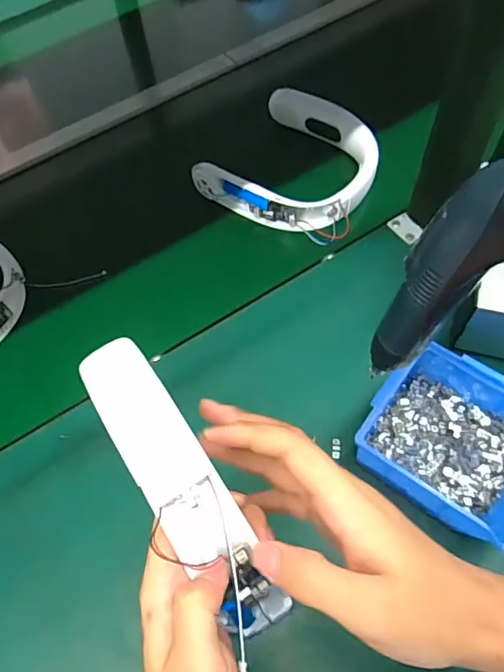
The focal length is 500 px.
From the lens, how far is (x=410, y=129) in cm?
75.8

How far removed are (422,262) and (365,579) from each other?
0.539 feet

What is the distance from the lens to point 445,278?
26.7 cm

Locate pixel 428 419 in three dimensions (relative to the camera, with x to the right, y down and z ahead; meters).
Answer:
(0.164, 0.078, 0.490)

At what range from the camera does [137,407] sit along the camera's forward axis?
303 millimetres

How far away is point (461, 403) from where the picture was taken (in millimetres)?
491

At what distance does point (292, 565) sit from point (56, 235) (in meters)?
0.719

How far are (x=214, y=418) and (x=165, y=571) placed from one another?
9.3 cm

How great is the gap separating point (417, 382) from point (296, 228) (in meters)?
0.253

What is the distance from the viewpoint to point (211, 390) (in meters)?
0.516

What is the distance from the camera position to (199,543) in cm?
28.9

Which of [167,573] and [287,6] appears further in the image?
[287,6]

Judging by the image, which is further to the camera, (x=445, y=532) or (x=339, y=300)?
(x=339, y=300)

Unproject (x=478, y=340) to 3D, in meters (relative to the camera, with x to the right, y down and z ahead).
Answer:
(0.231, 0.004, 0.536)

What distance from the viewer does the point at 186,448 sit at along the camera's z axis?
0.968 feet

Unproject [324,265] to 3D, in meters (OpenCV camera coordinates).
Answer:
(0.082, -0.082, 0.576)

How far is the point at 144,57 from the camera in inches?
48.58

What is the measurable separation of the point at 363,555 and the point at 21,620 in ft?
1.139

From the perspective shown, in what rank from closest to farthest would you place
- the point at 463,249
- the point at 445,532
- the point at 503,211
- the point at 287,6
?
the point at 503,211 → the point at 463,249 → the point at 445,532 → the point at 287,6

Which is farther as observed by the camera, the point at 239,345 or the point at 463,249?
the point at 239,345

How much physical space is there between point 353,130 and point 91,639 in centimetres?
65.2

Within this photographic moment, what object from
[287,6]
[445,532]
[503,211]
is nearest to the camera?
[503,211]

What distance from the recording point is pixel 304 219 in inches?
24.80
